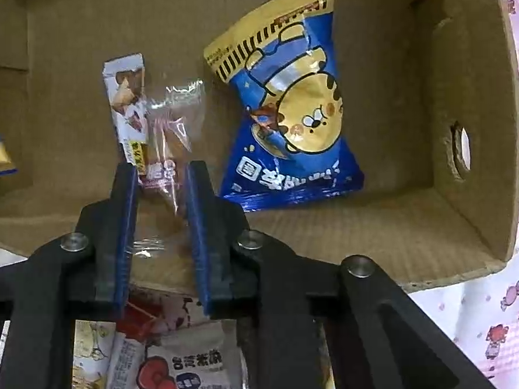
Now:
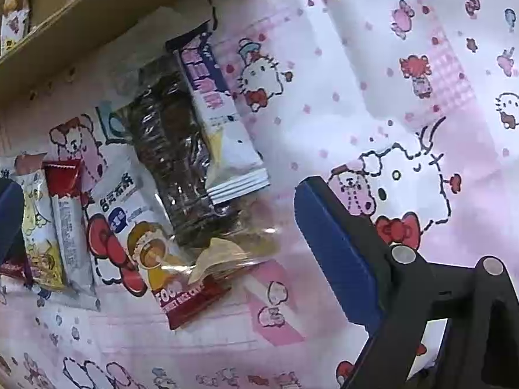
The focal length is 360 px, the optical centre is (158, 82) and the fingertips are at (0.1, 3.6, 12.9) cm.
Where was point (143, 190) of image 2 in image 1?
[228, 368]
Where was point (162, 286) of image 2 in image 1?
out of view
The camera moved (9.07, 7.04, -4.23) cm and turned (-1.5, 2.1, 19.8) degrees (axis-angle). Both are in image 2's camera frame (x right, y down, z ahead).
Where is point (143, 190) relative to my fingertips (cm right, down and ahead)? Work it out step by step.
Match in image 1: (228, 368)
Lens distortion: too large to triangulate
Depth ≈ 19.1 cm
Right of the camera ≈ -0.8 cm
Down from the camera ≈ 5.9 cm
Offset = (right, down, depth) - fingertips = (-0.8, 5.9, 19.1) - (0.1, 3.6, 12.9) = (-0.9, 2.3, 6.2) cm
If I closed now, would that point be between the fingertips? no
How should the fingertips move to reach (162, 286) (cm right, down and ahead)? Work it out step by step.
Match in image 1: out of view, so can't triangulate
Depth ≈ 17.0 cm
Right of the camera ≈ 0.2 cm
Down from the camera ≈ 10.9 cm
Offset = (right, down, depth) - fingertips = (0.2, 10.9, 17.0) - (0.1, 3.6, 12.9) = (0.1, 7.3, 4.1) cm
If I closed now, would that point be between the fingertips? no
